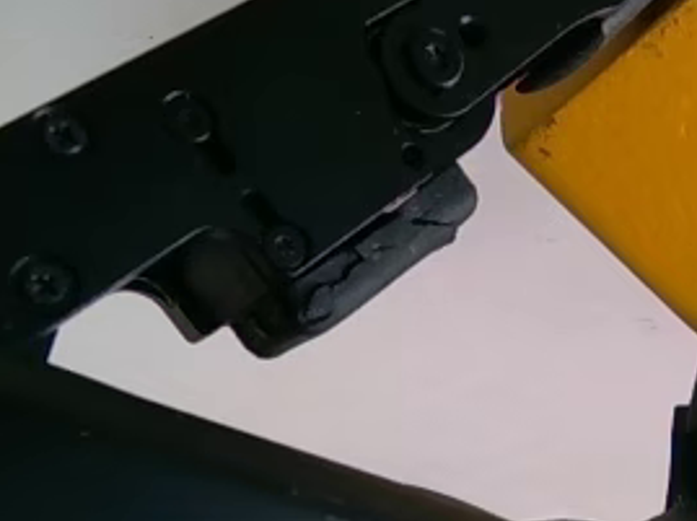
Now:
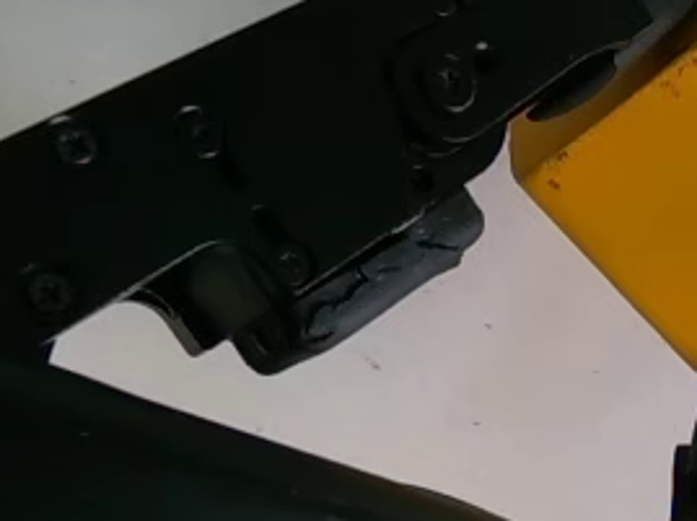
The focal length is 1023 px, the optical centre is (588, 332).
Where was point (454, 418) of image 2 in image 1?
[522, 240]
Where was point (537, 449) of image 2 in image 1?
[592, 251]
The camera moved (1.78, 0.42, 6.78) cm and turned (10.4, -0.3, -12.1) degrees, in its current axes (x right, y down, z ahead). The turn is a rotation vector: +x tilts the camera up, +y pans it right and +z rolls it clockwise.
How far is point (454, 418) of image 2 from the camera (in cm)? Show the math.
Match in image 1: (522, 240)
Lens distortion: small
Corrected for the turn = (522, 240) rotated by (-10.4, 0.3, 12.1) degrees = (529, 414)
Parallax in x = 529 − 454 = 75 px
Pixels from centre = 529 − 588 = -59 px
Depth = (focal length × move right − pixels from centre × move ahead) ÷ parallax = (1023 × 1.78 − (-59) × 6.78) ÷ 75 = (1820.94 − (-400.02)) ÷ 75 = 2220.96 ÷ 75 = 29.6 cm
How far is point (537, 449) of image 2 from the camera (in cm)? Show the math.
Match in image 1: (592, 251)
Lens distortion: small
Corrected for the turn = (592, 251) rotated by (-10.4, 0.3, 12.1) degrees = (595, 439)
Parallax in x = 595 − 537 = 58 px
Pixels from centre = 595 − 588 = 7 px
Depth = (focal length × move right − pixels from centre × move ahead) ÷ parallax = (1023 × 1.78 − 7 × 6.78) ÷ 58 = (1820.94 − 47.46) ÷ 58 = 1773.48 ÷ 58 = 30.6 cm
